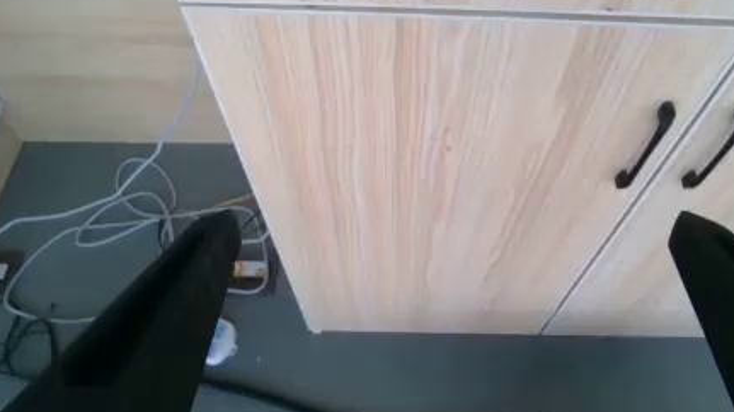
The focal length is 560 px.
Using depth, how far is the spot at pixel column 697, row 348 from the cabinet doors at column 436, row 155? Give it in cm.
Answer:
75.3
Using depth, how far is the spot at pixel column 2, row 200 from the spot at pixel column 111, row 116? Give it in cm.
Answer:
27.1
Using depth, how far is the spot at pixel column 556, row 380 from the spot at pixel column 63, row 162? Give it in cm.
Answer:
106.4
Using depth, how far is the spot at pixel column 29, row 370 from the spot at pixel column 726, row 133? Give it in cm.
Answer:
110.8
